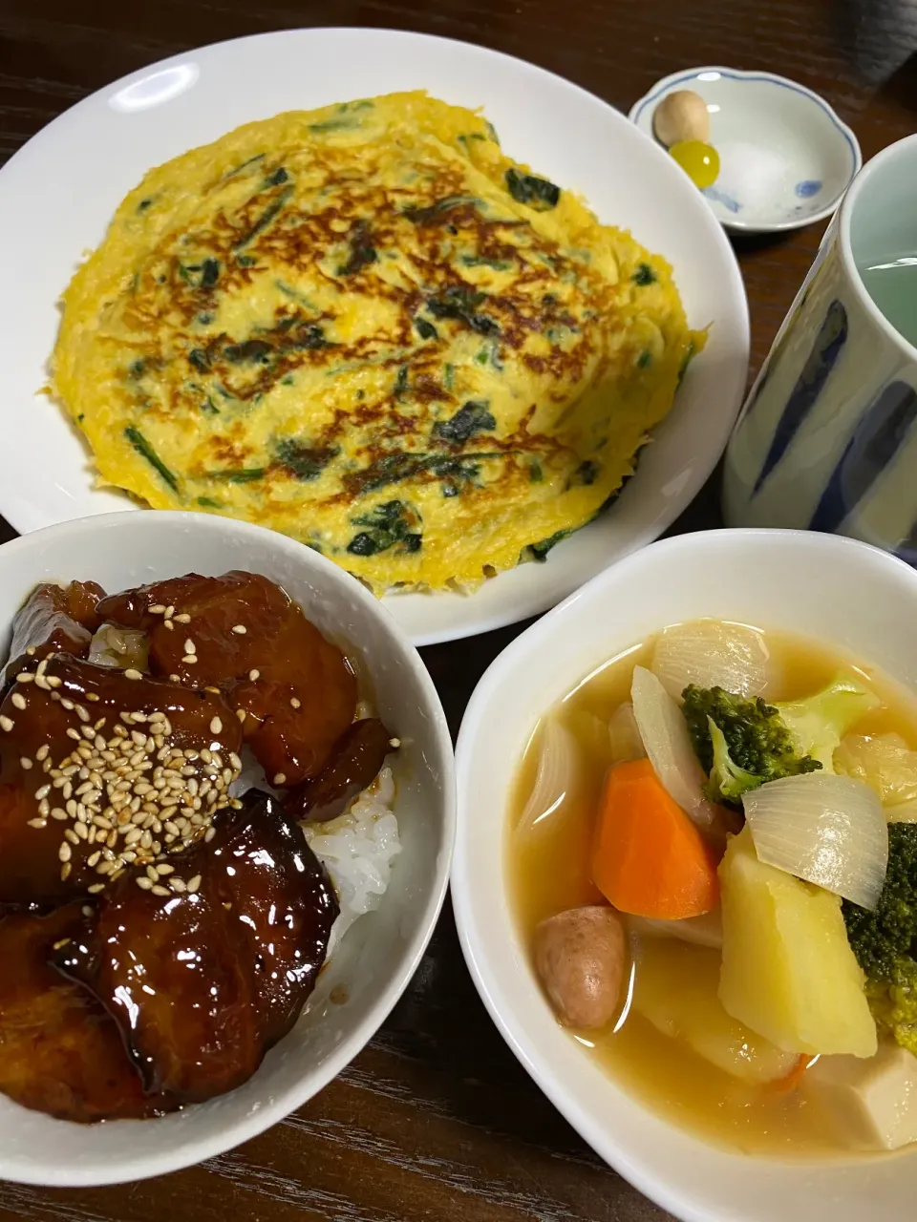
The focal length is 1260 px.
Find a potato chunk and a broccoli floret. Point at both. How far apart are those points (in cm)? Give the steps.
Potato chunk: pixel (790, 959), depth ≈ 25.0 cm
Broccoli floret: pixel (740, 742), depth ≈ 28.1 cm
Offset across the image ≈ 4.0 cm
Depth offset = 28.1 - 25.0 = 3.1 cm
Distance = √(offset across the image² + depth offset²) = √(4.0² + 3.1²) = 5.1 cm
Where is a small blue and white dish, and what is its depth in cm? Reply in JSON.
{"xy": [764, 148], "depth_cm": 43.7}
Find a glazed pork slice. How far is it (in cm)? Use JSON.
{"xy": [209, 952], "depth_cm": 22.3}
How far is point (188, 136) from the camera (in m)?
0.399
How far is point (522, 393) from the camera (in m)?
0.368
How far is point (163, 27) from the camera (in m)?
0.449
